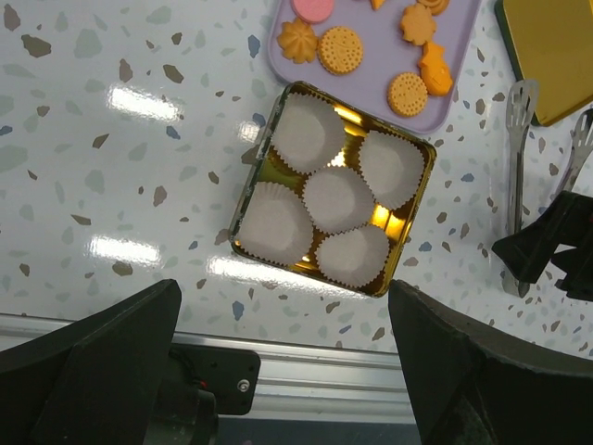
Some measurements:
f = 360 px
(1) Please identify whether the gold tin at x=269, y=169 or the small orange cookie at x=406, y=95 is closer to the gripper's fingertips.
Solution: the gold tin
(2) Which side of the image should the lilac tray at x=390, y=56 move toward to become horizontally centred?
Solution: left
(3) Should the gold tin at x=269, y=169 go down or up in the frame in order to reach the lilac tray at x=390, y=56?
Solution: up
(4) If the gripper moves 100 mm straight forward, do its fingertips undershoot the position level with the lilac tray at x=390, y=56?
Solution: yes
